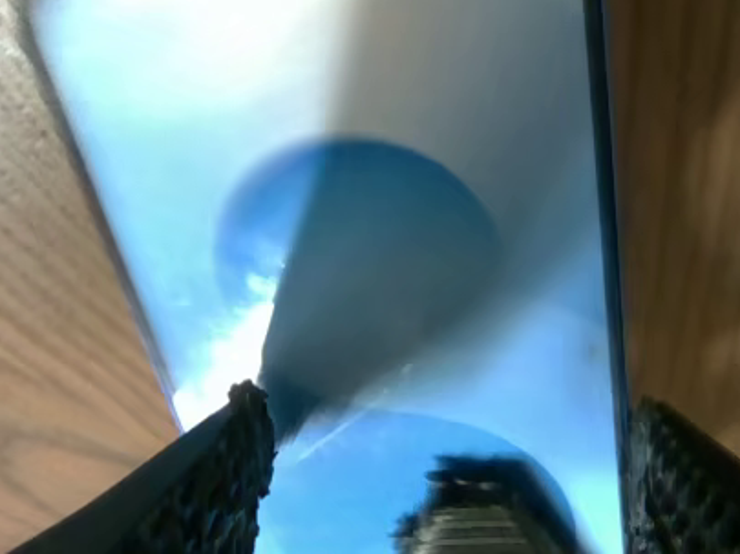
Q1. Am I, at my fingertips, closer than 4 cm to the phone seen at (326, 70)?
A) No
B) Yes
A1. A)

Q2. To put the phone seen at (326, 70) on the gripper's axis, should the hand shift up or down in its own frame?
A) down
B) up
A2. B)

